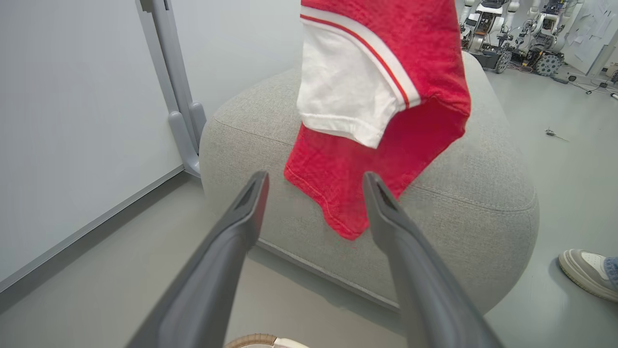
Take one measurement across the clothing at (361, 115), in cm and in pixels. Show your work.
Real size ~ 17.1 cm
Edges: (298, 109), (464, 126)
Apparent size = sqrt((464 - 298)**2 + (126 - 109)**2) = 167 px
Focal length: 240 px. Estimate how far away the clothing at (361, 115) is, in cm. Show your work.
Distance from the camera = focal length * real size / apparent size = 240 * 17.1 / 167 = 24.6 cm
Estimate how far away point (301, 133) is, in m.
0.312
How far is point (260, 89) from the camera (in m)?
0.452
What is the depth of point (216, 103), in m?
0.730
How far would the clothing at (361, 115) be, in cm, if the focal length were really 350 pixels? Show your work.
Distance from the camera = focal length * real size / apparent size = 350 * 17.1 / 167 = 35.8 cm
